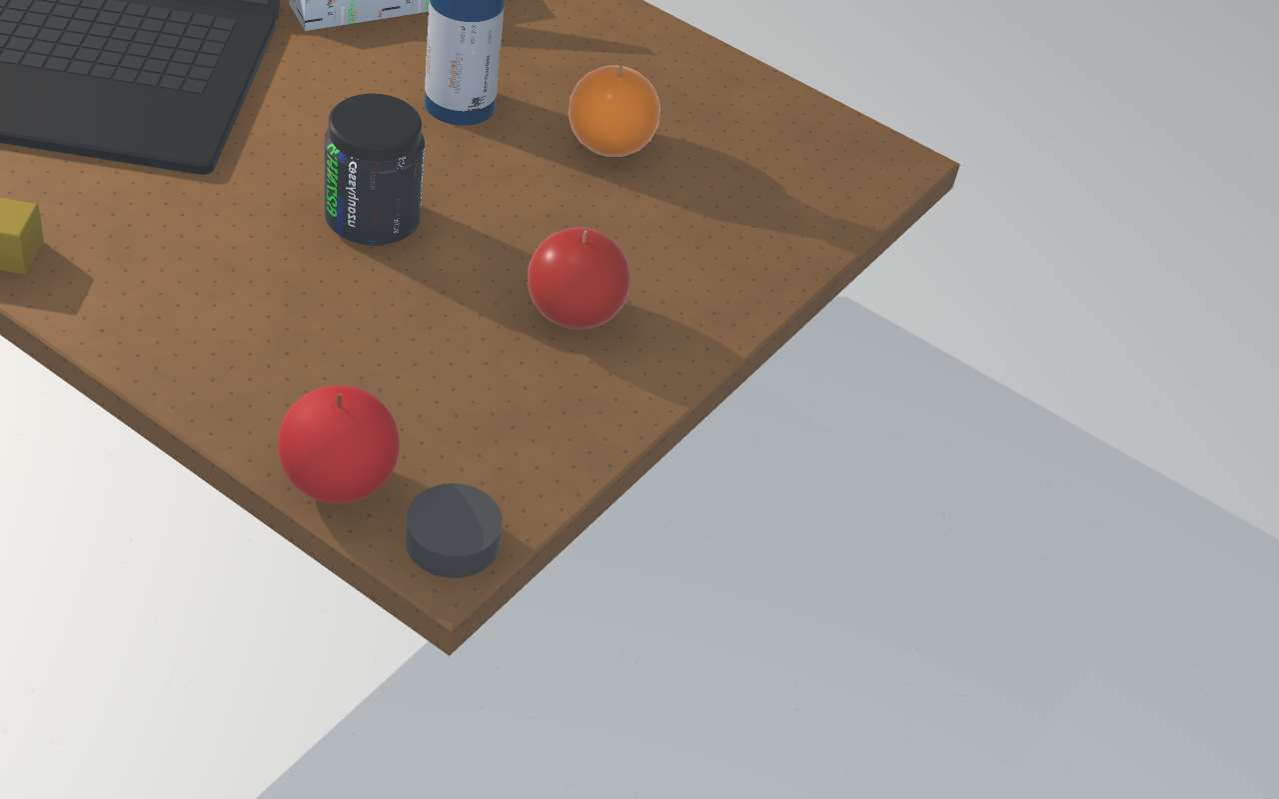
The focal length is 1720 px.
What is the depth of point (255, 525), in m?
2.048
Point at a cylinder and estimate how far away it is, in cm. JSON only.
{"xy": [453, 530], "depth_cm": 111.8}
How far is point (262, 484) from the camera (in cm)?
115.3
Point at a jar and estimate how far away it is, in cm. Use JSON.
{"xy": [374, 169], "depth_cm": 127.8}
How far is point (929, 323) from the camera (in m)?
2.464
